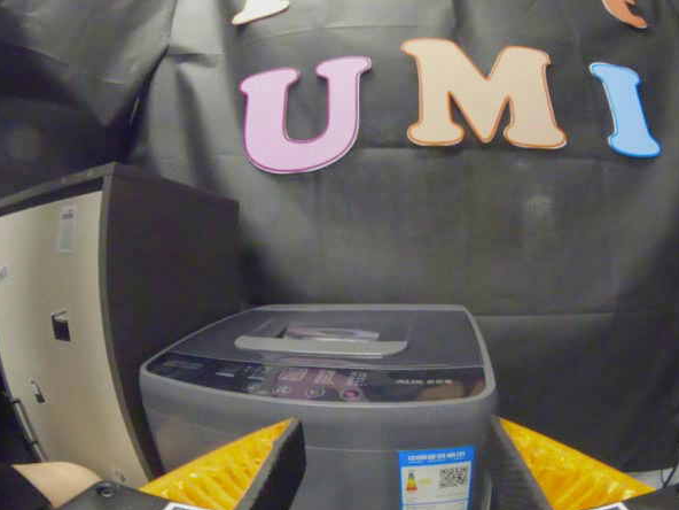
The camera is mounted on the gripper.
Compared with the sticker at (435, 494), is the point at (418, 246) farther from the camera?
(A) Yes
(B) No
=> A
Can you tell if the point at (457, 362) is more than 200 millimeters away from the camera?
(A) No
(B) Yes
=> B
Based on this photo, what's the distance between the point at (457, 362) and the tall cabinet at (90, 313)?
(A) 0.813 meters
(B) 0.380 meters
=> B
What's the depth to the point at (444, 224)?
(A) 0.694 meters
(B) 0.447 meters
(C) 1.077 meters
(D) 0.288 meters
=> A
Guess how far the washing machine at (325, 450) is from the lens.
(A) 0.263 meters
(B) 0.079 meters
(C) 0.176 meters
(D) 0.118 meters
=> A
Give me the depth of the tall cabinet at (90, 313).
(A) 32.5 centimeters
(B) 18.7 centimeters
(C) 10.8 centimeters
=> A
